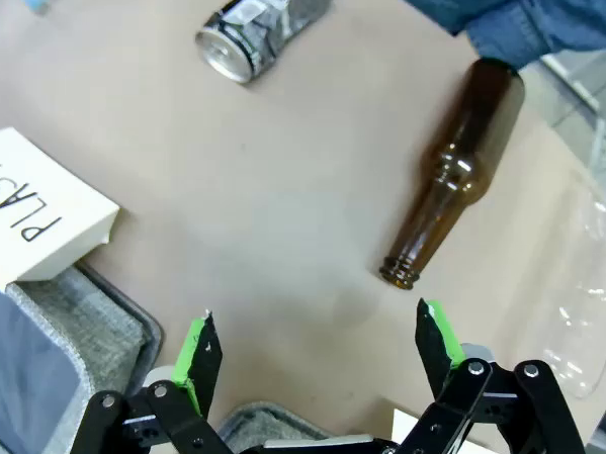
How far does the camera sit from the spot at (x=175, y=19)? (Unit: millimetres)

262 millimetres

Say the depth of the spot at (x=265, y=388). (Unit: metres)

0.240 metres

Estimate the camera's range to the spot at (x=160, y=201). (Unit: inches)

9.7 inches

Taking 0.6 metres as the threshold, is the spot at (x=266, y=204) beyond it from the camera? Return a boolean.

false

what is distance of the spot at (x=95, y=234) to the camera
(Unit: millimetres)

203 millimetres

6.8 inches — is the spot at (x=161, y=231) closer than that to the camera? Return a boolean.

false

